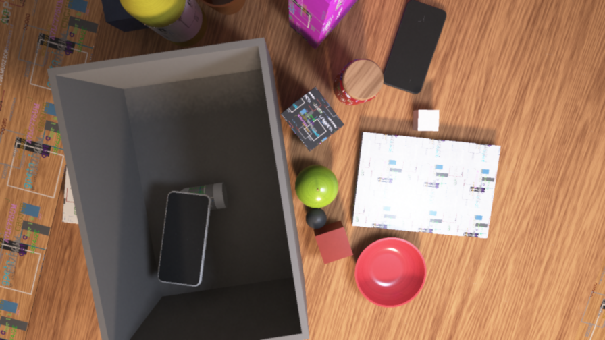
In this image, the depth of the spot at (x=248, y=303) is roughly 70.0 cm.
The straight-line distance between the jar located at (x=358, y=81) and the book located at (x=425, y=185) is 23.8 cm.
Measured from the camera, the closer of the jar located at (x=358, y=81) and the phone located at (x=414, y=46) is the jar.
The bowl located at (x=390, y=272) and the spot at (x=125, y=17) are 59.7 cm apart.
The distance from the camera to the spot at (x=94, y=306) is 78.9 cm.
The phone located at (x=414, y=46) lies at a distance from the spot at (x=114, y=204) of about 53.2 cm.
